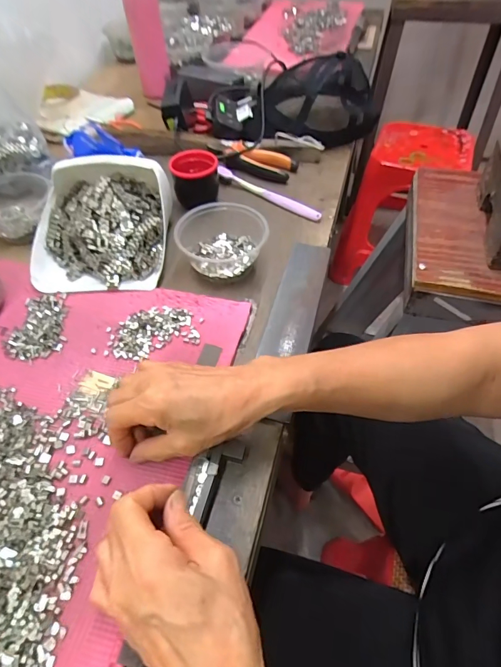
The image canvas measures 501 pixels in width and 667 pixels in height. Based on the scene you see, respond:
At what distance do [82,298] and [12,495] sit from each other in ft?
0.70

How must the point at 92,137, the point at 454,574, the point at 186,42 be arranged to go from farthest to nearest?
the point at 186,42 → the point at 92,137 → the point at 454,574

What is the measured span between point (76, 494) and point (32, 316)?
207mm

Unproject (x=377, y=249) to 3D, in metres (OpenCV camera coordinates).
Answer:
(0.271, -0.178, 0.841)

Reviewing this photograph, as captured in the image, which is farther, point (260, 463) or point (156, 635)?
point (260, 463)

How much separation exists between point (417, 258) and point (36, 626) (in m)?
0.55

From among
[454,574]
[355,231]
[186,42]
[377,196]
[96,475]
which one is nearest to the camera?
[96,475]

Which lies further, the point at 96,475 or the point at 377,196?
the point at 377,196

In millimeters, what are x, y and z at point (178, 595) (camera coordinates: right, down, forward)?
(-37, 134, 201)

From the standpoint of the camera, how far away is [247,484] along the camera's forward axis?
1.087ft

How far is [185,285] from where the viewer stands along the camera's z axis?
0.48 metres

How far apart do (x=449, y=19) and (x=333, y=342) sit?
1.31 meters

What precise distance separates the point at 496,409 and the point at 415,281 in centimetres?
22.9

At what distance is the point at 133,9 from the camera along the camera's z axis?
2.326ft

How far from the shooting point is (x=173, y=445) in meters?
0.30

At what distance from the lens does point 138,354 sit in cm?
39.5

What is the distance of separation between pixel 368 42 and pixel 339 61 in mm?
539

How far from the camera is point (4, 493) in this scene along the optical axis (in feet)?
1.03

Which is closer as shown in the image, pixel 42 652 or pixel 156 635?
pixel 156 635

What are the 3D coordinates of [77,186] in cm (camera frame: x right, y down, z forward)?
(-22.8, -19.4, 52.1)

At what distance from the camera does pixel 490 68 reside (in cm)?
143.4

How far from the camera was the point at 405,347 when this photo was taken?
33.6 cm

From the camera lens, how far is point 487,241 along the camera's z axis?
0.55 meters
